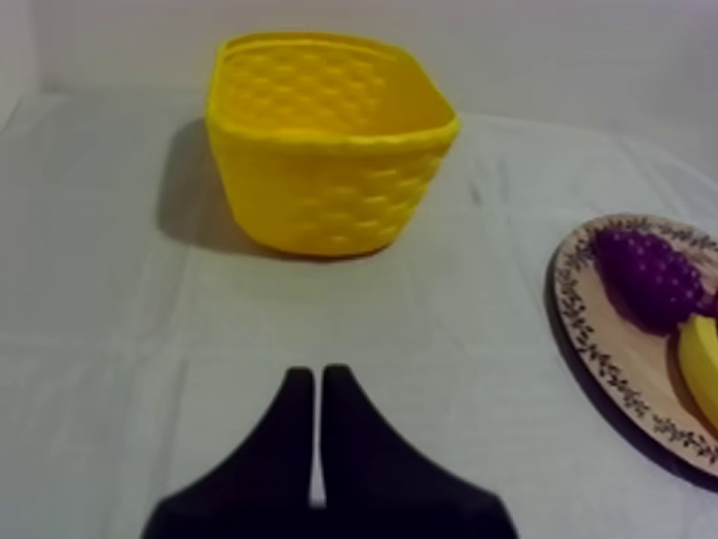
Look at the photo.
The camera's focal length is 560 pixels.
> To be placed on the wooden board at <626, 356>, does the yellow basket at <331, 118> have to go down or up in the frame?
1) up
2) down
2)
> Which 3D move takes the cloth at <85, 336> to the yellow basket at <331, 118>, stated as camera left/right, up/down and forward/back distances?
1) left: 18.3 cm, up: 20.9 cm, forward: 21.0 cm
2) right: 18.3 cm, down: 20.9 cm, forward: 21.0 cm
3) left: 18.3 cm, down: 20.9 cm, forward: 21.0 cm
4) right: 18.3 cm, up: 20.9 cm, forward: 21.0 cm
4)
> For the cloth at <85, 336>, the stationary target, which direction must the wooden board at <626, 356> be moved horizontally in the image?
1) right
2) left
2)
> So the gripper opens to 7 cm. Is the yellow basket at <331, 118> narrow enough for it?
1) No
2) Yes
1)
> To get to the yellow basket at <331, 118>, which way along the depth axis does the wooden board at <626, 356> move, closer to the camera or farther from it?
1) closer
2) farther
2)
